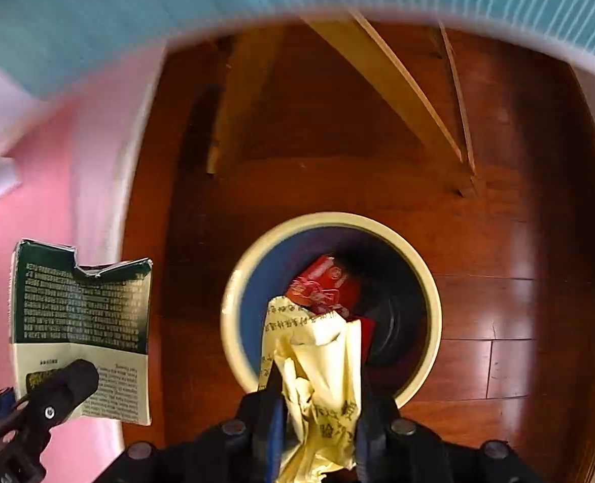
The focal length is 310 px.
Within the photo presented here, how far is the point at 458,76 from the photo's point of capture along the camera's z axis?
609 millimetres

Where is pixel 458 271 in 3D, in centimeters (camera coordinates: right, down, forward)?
(30.3, 4.9, 52.8)

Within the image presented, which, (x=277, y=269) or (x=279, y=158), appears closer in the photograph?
(x=277, y=269)

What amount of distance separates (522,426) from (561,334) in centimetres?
21.5

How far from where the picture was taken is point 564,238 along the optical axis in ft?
1.602

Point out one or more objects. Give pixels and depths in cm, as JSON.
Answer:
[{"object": "crumpled yellow wrapper", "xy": [311, 394], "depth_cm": 8.9}, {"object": "red packet", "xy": [326, 283], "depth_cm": 47.8}]

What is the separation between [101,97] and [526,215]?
2.478 feet

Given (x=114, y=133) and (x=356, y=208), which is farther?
(x=356, y=208)

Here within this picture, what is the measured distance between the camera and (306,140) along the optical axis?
640 mm

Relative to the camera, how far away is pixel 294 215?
613 mm

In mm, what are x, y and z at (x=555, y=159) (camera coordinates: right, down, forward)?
(592, -222, 523)

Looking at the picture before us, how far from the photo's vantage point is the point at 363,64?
0.842ft

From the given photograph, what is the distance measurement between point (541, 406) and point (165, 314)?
852 mm

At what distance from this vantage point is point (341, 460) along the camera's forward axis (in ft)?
0.264

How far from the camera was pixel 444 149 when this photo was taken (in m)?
0.396

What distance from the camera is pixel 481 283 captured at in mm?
513

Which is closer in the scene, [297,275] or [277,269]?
[277,269]

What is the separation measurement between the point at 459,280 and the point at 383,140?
321 mm
